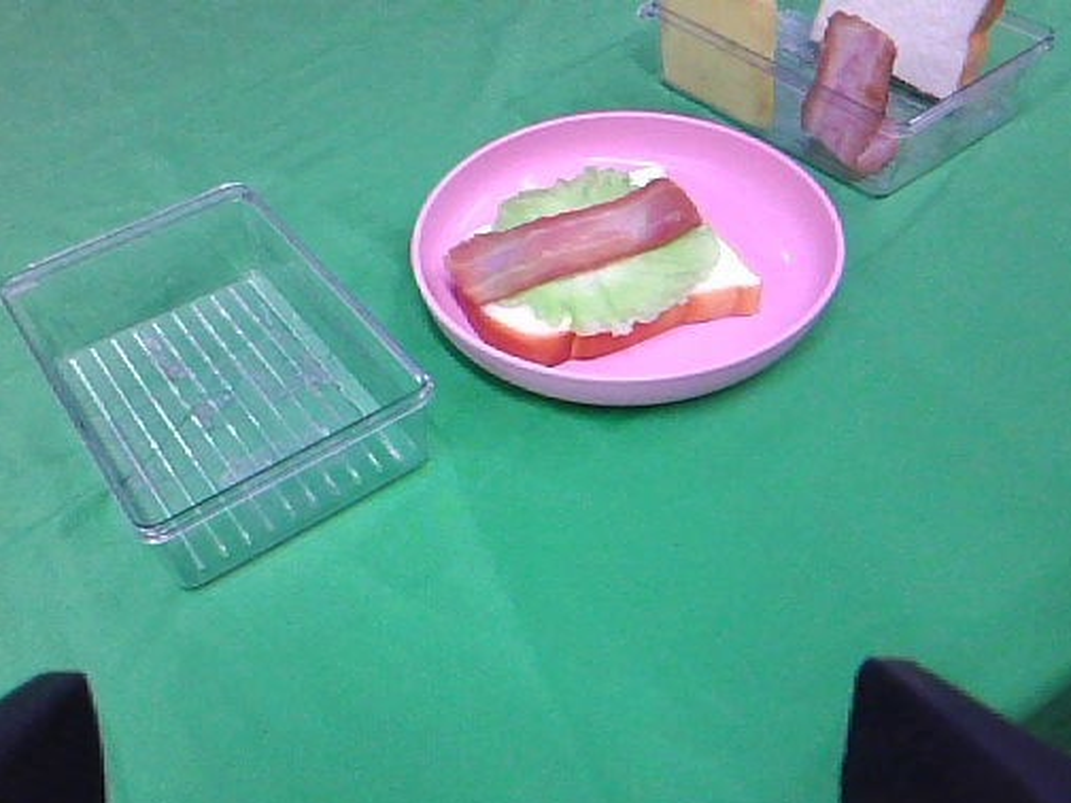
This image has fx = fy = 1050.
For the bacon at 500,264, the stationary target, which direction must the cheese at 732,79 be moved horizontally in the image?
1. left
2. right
1. left

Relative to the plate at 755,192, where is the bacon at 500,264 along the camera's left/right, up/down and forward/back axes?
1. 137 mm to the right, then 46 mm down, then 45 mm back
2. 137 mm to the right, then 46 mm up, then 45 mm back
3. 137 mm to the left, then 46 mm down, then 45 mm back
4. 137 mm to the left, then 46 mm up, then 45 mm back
3. 137 mm to the left, then 46 mm down, then 45 mm back

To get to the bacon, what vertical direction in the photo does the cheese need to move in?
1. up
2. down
2. down

